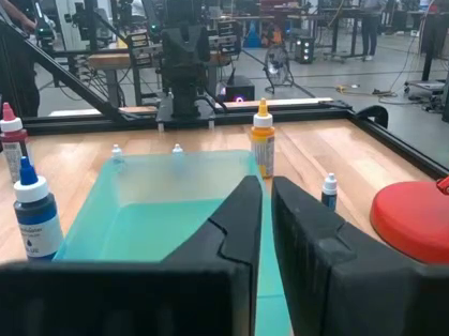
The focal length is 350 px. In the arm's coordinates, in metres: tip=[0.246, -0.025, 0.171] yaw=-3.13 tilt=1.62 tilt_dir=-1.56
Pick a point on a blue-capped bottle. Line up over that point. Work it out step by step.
Blue-capped bottle: at (34, 203)
Spot straight below the gripper: below the image
Offset right in the image ≈ -0.170 m
Offset up in the image ≈ 0.151 m
Image right, in the arm's axes = (cos(yaw), sin(yaw)) = (cos(-3.13), sin(-3.13)) = (-1.000, -0.012)
Image up, in the arm's axes = (-sin(yaw), cos(yaw)) = (0.012, -1.000)
Move = offset right · image right + offset up · image up = -0.170 · (-1.000, -0.012) + 0.151 · (0.012, -1.000) = (0.172, -0.149) m
Goal = tip + move = (0.246, -0.025) + (0.172, -0.149) = (0.418, -0.174) m
Distance to move = √(0.172² + (-0.149)²) = 0.228 m
Lined up already (within 0.02 m)? 0.228 ≥ 0.02, so no
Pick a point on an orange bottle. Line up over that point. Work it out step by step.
Orange bottle: at (260, 131)
Spot straight below the gripper: below the image
Offset right in the image ≈ 0.028 m
Offset up in the image ≈ 0.385 m
Image right, in the arm's axes = (cos(yaw), sin(yaw)) = (cos(-3.13), sin(-3.13)) = (-1.000, -0.012)
Image up, in the arm's axes = (-sin(yaw), cos(yaw)) = (0.012, -1.000)
Move = offset right · image right + offset up · image up = 0.028 · (-1.000, -0.012) + 0.385 · (0.012, -1.000) = (-0.023, -0.385) m
Goal = tip + move = (0.246, -0.025) + (-0.023, -0.385) = (0.223, -0.410) m
Distance to move = √((-0.023)² + (-0.385)²) = 0.386 m
Lined up already (within 0.02 m)? 0.386 ≥ 0.02, so no
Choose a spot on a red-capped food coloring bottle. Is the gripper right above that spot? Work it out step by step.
Red-capped food coloring bottle: at (13, 136)
Spot straight below the gripper: below the image
Offset right in the image ≈ -0.247 m
Offset up in the image ≈ 0.256 m
Image right, in the arm's axes = (cos(yaw), sin(yaw)) = (cos(-3.13), sin(-3.13)) = (-1.000, -0.012)
Image up, in the arm's axes = (-sin(yaw), cos(yaw)) = (0.012, -1.000)
Move = offset right · image right + offset up · image up = -0.247 · (-1.000, -0.012) + 0.256 · (0.012, -1.000) = (0.250, -0.253) m
Goal = tip + move = (0.246, -0.025) + (0.250, -0.253) = (0.496, -0.278) m
Distance to move = √(0.250² + (-0.253)²) = 0.356 m
Lined up (within 0.02 m)? 0.356 ≥ 0.02, so no
